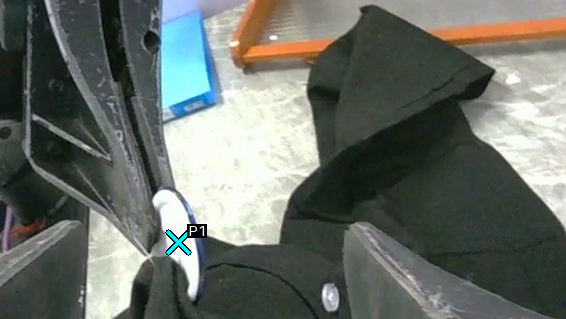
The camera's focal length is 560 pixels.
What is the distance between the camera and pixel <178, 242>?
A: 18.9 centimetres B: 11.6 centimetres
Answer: A
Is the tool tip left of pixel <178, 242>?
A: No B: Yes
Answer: A
